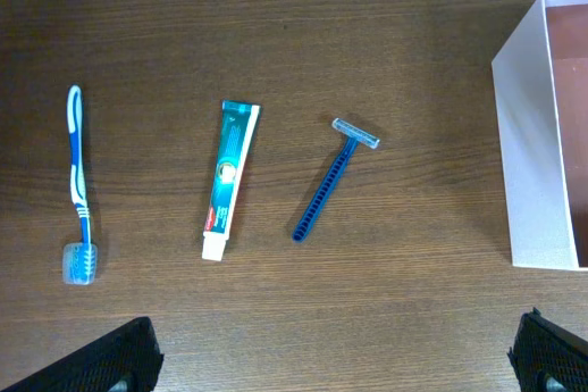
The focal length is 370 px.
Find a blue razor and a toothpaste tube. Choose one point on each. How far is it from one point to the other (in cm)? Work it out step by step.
Blue razor: at (357, 135), depth ≈ 32.6 cm
Toothpaste tube: at (241, 113), depth ≈ 34.0 cm
Difference in the image plane ≈ 10.9 cm
Depth difference = 34.0 − 32.6 = 1.4 cm
Distance = √(difference in the image plane² + depth difference²) = √(10.9² + 1.4²) = 11.0 cm
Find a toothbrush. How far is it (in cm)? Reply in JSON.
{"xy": [80, 251], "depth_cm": 32.2}
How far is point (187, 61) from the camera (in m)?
0.359
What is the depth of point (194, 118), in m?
0.350
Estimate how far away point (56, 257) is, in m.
0.336
